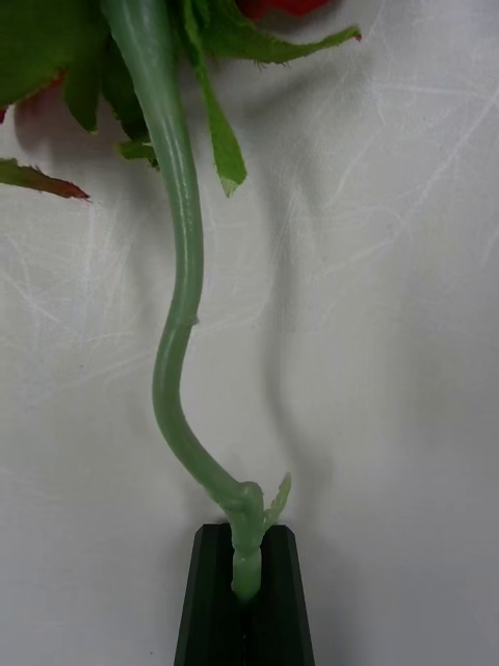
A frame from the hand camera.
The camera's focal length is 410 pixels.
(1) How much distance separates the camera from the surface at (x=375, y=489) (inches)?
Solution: Approximately 4.2 inches.
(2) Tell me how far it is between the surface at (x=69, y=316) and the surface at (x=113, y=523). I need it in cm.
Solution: Close to 5.9 centimeters.
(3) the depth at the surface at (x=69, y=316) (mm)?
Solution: Roughly 108 millimeters.
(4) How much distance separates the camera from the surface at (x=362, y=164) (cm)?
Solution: Approximately 9.9 centimeters.
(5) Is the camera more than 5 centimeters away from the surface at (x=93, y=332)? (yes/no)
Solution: Yes
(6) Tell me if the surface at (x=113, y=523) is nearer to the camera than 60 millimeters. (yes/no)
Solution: No
